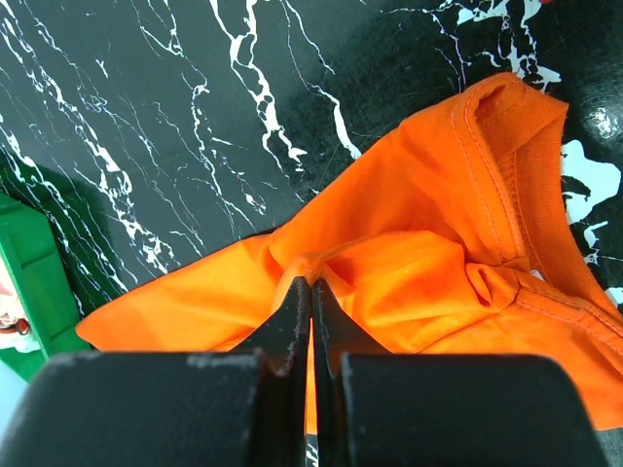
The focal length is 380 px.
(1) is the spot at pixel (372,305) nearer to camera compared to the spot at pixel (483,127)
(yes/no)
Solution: no
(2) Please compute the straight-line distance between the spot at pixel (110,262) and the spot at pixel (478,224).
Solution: about 405 millimeters
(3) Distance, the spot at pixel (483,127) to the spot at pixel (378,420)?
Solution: about 162 millimeters
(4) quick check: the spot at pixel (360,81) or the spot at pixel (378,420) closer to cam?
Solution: the spot at pixel (378,420)
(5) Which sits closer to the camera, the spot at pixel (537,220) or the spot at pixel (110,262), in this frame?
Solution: the spot at pixel (537,220)
